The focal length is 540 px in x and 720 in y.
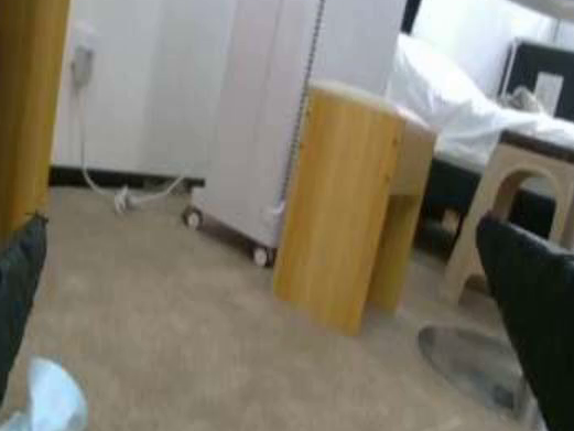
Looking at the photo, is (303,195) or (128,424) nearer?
(128,424)

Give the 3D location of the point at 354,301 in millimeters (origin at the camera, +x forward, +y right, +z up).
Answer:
(1280, 155, -153)

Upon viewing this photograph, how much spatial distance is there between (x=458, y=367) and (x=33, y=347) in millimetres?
950

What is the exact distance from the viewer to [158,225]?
159.0cm

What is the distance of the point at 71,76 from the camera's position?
1.57 meters

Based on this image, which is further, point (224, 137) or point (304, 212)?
point (224, 137)

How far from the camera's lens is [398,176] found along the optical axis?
1.31 meters

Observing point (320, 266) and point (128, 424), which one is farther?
point (320, 266)

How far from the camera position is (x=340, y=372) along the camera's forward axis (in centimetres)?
108.4

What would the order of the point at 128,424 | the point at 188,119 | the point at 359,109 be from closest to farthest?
the point at 128,424 → the point at 359,109 → the point at 188,119

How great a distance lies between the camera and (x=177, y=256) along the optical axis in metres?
1.39

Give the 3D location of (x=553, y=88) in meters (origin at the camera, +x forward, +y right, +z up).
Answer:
(5.303, 2.450, 0.874)

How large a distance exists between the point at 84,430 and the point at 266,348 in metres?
0.47

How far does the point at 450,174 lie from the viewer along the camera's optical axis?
8.726ft

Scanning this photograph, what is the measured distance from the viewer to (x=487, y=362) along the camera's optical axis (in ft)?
4.56

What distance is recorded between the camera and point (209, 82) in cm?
209.0

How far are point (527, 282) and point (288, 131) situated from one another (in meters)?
1.43

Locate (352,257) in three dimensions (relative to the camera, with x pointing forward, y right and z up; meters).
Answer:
(1.278, 0.149, -0.075)

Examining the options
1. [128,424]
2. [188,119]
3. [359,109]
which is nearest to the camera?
[128,424]

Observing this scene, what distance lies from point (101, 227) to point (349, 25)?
840 millimetres

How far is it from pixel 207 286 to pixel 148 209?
0.53 metres

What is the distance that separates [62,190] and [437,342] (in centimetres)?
112.7

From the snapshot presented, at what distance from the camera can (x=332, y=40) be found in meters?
1.57
